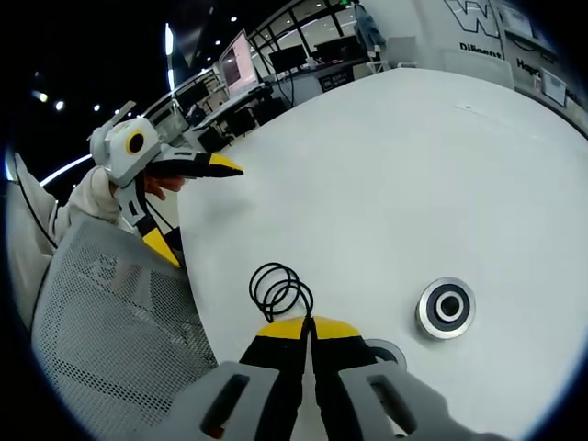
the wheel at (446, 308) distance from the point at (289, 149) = 13.0in
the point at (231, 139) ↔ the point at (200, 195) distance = 144.2in
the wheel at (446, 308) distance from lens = 3.4in
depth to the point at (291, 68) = 76.8in
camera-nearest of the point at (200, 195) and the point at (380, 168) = the point at (380, 168)
